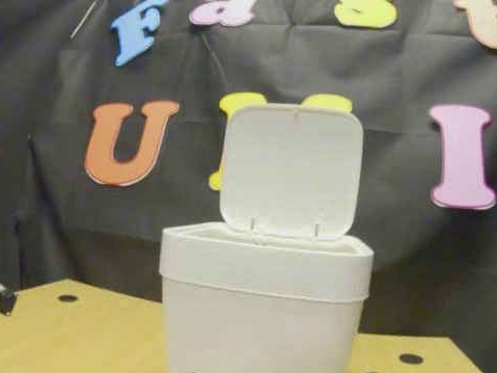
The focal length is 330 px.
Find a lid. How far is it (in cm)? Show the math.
Pixel: (292, 160)
Edge pixels: (222, 163), (359, 177)
Size in pixels = sqrt((359 - 222)^2 + (177 - 163)^2) = 138 px
Physical size: about 19.4 cm
Distance = focal length * physical size / size in pixels = 330 * 19.4 / 138 = 46.4 cm
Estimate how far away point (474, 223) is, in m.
0.708
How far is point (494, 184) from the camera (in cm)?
68.8
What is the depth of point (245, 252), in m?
0.267
